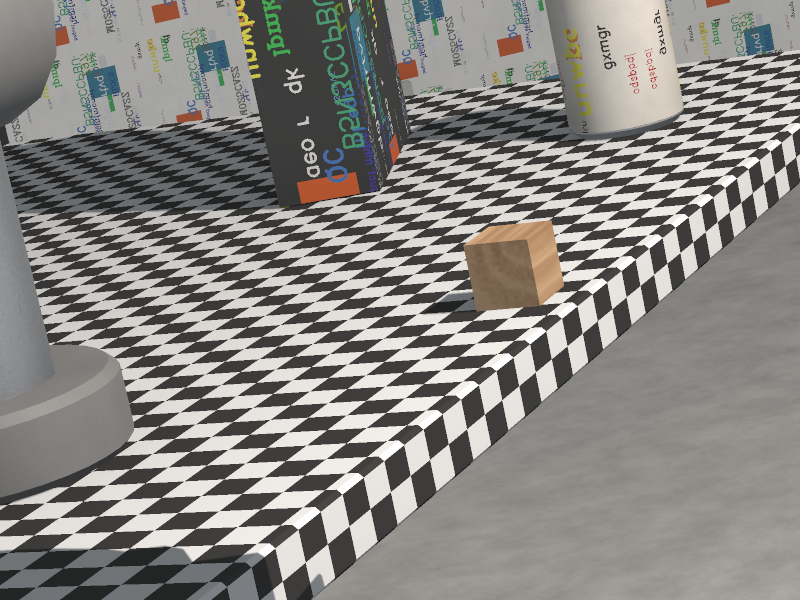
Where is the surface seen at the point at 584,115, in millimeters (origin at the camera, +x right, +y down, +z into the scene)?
(104, -104, 1620)

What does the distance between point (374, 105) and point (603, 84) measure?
0.131m

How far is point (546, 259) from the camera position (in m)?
1.295

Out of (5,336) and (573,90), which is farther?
(573,90)

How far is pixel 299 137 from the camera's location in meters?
1.603

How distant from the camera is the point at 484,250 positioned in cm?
128.7

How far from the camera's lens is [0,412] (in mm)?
1150

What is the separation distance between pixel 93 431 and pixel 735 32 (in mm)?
3699

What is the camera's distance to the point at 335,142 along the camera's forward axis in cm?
160.2

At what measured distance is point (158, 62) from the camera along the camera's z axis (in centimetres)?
457.5

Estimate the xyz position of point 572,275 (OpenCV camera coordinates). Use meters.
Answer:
(0.079, -0.011, 1.327)

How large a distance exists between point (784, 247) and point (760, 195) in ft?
8.209

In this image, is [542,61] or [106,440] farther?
[542,61]

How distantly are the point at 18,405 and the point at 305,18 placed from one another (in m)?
0.484

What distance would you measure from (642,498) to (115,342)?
5.648 ft

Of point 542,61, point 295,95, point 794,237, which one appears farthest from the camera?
point 542,61

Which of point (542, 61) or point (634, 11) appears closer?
point (634, 11)

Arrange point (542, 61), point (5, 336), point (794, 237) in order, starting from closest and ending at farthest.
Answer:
point (5, 336) → point (794, 237) → point (542, 61)

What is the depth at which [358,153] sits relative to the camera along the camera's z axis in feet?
5.255

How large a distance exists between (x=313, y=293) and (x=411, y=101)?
492 millimetres

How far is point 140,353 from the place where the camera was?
135.0 cm

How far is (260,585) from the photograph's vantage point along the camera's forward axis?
1020 millimetres

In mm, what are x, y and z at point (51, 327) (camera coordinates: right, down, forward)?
(-174, 14, 1441)
